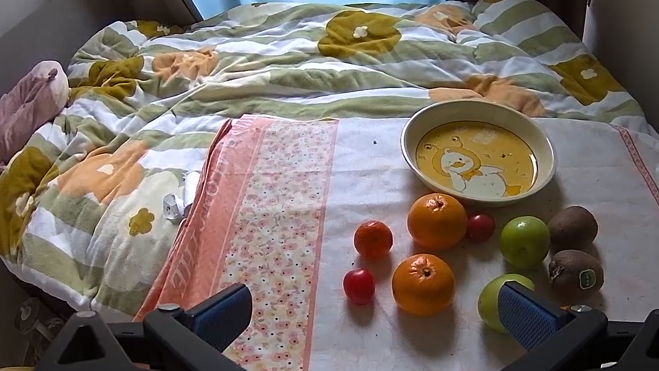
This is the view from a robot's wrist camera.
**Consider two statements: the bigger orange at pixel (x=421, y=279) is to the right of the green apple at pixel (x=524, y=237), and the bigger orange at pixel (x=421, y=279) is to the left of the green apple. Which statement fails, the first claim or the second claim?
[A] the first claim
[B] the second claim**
A

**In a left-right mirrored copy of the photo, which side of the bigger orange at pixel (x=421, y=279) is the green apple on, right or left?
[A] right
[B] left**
B

